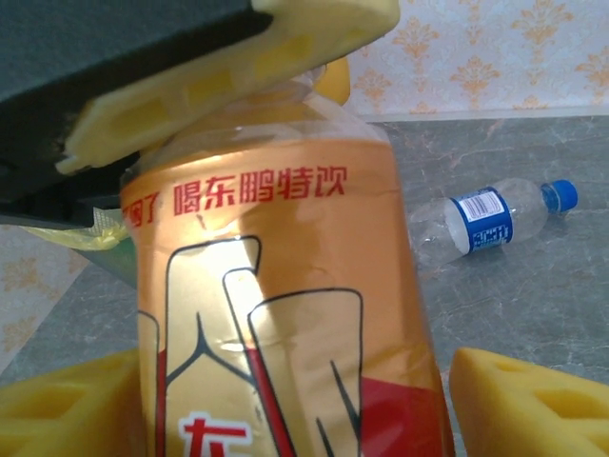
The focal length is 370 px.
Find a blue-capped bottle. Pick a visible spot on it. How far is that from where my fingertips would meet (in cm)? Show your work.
Where the fingertips would meet: at (309, 365), depth ≈ 9.3 cm
Blue-capped bottle: at (508, 211), depth ≈ 33.4 cm
Forward = object depth - fingertip depth = 33.4 - 9.3 = 24.1 cm
Right of the fingertips ≈ 18.1 cm
Down from the fingertips ≈ -4.7 cm
Straight-line distance = √(forward² + right² + down²) = √(24.1² + 18.1² + (-4.7)²) = 30.5 cm
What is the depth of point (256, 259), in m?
0.061
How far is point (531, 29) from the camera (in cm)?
42.9
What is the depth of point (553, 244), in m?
0.354
